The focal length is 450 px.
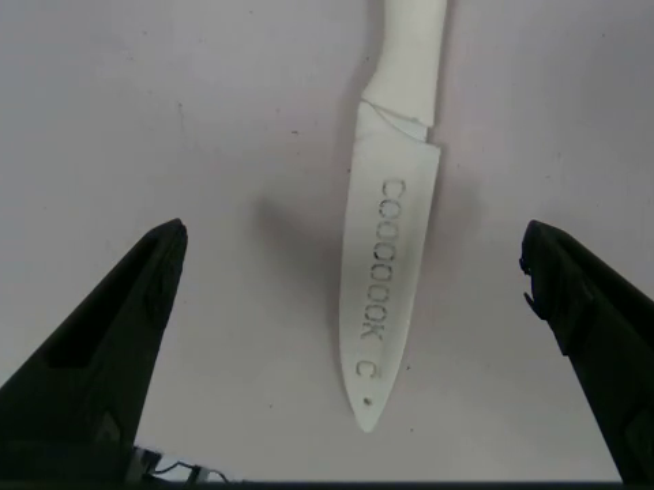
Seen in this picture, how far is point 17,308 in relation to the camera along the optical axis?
18.6 centimetres

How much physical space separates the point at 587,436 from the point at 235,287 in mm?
146

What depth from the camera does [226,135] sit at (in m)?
0.159

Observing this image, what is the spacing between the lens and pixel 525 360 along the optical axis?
165mm

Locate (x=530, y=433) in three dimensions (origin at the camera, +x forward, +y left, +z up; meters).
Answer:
(0.172, -0.079, -0.073)

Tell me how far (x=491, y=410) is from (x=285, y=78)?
145mm

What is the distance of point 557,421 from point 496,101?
0.121 meters

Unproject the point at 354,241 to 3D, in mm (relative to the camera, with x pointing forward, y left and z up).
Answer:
(153, -10, 1)

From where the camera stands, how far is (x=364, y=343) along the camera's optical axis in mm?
163

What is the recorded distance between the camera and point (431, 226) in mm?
158

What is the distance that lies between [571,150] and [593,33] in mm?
37

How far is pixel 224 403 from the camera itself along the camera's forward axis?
0.184m

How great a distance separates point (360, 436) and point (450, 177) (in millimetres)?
108

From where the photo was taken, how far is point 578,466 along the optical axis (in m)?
0.173

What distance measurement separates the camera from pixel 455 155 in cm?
15.2

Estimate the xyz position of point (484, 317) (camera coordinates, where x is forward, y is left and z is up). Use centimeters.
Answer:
(16.3, -5.8, -2.7)

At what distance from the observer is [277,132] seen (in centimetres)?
15.7

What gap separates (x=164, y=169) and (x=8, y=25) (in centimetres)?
7.5
